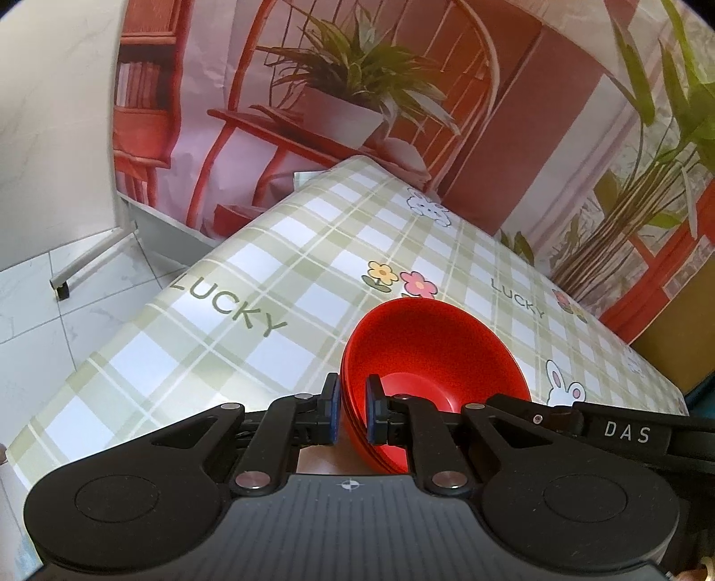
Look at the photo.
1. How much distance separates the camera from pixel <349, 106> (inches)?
19.4 in
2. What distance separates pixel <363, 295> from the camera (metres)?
0.290 m
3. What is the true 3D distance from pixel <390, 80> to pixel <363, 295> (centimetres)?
37.5 cm
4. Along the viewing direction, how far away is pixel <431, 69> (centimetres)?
40.6 cm
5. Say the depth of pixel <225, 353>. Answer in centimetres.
20.4 cm
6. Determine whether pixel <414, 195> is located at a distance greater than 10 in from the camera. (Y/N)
Y
